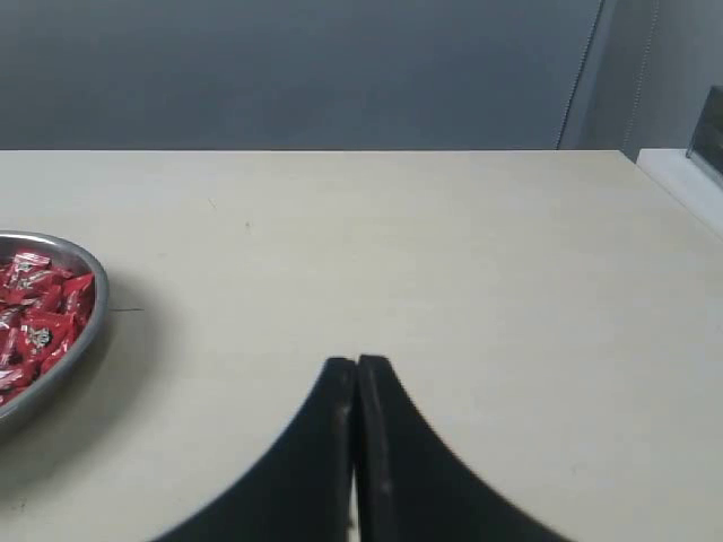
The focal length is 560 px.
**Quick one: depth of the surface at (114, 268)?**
Around 462 millimetres.

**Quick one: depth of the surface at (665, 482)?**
Around 306 millimetres.

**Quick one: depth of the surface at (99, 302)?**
Around 366 millimetres.

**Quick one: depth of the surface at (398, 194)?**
Around 581 millimetres.

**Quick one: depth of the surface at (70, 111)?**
Around 862 millimetres.

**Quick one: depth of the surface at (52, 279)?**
Around 396 millimetres.

